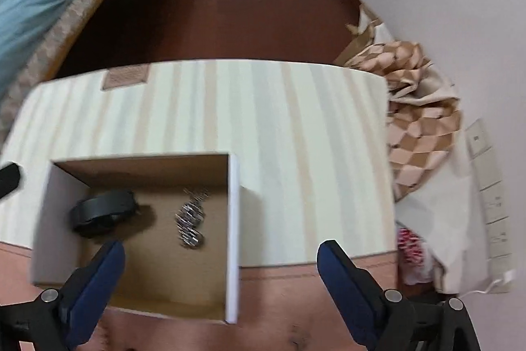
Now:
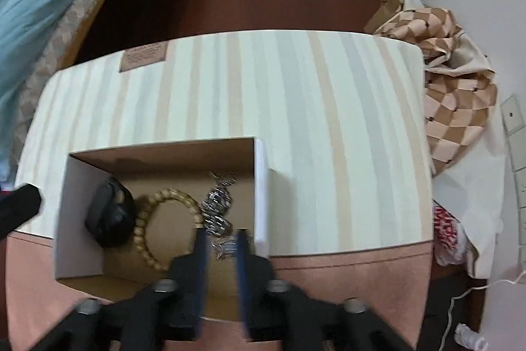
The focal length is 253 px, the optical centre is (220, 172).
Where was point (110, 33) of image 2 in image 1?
[90, 52]
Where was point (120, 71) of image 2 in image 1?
[102, 89]
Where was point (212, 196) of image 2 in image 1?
[186, 209]
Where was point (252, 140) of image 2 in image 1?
[226, 155]
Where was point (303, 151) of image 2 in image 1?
[272, 171]
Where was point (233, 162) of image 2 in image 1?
[207, 178]
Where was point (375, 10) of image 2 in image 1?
[346, 44]
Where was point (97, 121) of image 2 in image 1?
[77, 135]
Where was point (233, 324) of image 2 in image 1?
[205, 334]
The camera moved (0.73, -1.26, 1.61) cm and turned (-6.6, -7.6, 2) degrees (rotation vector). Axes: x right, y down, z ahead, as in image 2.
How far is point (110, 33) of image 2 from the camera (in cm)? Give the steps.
Match in image 1: (90, 52)
Lens distortion: too large to triangulate
Depth by eye ≈ 106.3 cm
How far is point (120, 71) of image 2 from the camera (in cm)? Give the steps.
Match in image 1: (102, 89)
Lens distortion: too large to triangulate
Depth by eye ≈ 31.5 cm
